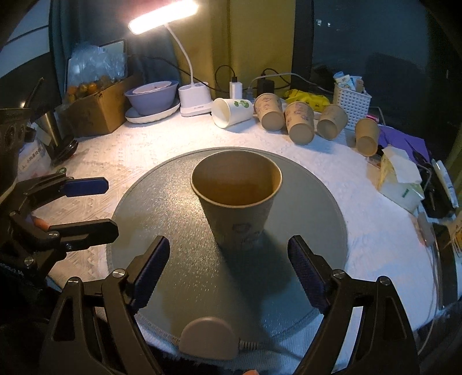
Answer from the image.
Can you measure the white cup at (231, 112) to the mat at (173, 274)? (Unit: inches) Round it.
approx 13 inches
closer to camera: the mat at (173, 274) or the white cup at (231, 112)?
The closer one is the mat.
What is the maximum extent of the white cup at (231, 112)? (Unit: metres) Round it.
My estimate is 0.10 metres.
